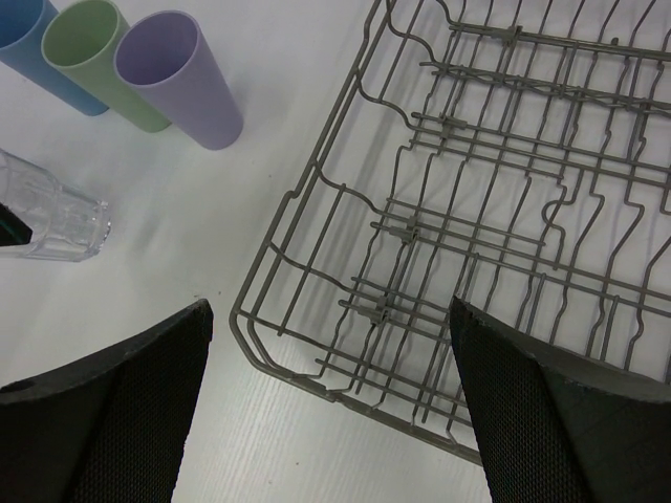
to line up with the gripper, the upended lilac cup should go in the frame to the right.
For the dish rack at (488,168) versus the upended lilac cup in the camera frame, the vertical direction is down.
In the image, the sideways direction toward the dish rack at (488,168) for the gripper is right.
